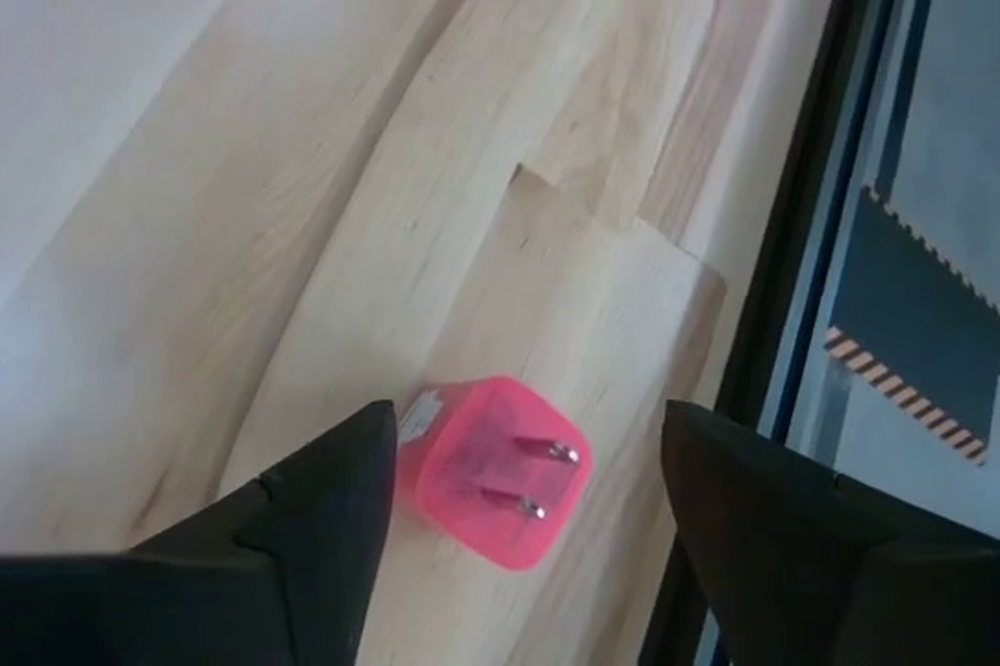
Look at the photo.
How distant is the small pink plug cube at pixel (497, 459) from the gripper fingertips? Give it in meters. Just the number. 0.018
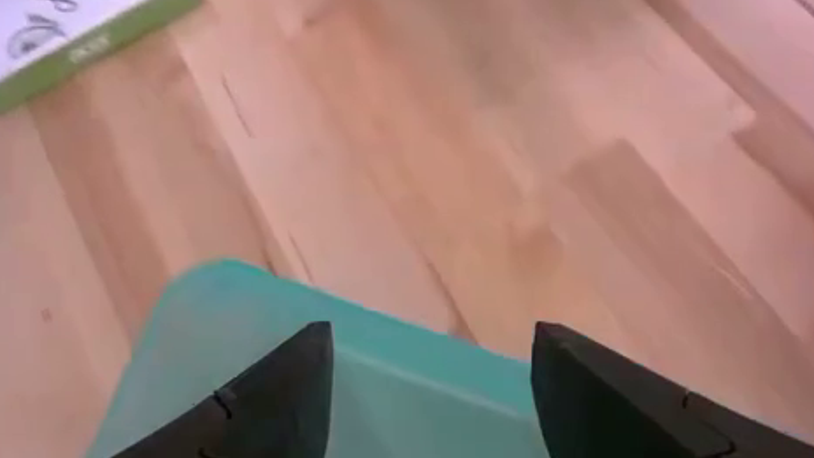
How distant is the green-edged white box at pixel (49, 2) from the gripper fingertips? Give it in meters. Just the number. 0.267
